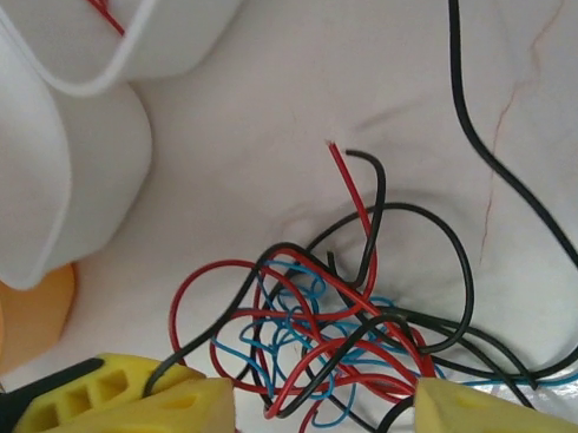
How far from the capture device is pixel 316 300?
244 mm

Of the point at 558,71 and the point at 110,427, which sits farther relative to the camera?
the point at 558,71

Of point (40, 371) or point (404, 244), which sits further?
point (40, 371)

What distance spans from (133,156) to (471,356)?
213 mm

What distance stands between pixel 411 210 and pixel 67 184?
171 millimetres

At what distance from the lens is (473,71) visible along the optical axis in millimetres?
177

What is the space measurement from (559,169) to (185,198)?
20.6 cm

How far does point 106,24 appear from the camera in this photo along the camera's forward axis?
0.277 m

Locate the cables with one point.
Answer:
(339, 323)

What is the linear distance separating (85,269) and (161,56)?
22.9cm

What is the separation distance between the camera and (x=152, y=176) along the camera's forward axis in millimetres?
304

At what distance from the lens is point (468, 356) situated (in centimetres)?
20.4

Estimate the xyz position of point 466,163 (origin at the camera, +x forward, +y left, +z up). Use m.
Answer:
(0.186, -0.073, 0.022)

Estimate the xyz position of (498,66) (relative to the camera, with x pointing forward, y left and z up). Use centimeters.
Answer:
(17.2, -7.9, 5.7)

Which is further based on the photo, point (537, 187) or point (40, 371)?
point (40, 371)

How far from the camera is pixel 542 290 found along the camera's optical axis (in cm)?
18.0

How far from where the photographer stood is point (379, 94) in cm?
20.2

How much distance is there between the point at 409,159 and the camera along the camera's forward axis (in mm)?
201
